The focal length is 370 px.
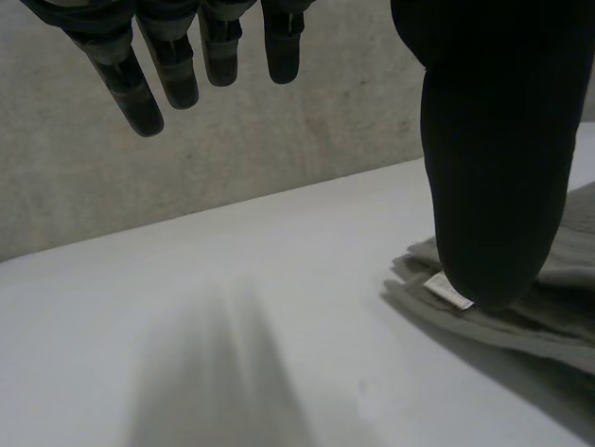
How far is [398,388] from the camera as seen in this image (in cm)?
20.3

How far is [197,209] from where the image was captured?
2.191 feet

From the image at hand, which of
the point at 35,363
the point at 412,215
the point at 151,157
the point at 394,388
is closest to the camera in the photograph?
the point at 394,388

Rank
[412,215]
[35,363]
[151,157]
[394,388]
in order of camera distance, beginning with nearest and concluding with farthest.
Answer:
[394,388], [35,363], [412,215], [151,157]

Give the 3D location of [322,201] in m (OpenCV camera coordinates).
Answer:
(0.039, -0.035, 0.587)

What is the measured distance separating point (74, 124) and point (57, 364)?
43.1 centimetres

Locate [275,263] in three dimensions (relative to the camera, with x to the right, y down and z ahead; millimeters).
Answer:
(-23, 42, 390)

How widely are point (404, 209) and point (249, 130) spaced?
1.064 ft

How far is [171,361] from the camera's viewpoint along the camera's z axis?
0.260 meters

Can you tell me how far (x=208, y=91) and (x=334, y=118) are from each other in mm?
234

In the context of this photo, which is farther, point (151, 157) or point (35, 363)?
point (151, 157)

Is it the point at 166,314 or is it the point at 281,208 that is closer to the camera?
the point at 166,314

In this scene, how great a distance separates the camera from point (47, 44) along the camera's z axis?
54.4 cm

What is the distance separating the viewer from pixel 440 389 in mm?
198

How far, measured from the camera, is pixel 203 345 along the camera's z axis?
0.893ft

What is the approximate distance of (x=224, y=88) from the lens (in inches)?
24.85

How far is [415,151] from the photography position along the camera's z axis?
2.522ft

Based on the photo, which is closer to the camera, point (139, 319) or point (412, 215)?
point (139, 319)

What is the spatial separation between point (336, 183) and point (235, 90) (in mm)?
241

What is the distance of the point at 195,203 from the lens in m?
0.665

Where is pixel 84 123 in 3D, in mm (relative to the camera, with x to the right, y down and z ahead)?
(-337, -158, 584)

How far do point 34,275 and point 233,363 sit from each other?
402 mm

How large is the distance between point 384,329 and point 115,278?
323 mm
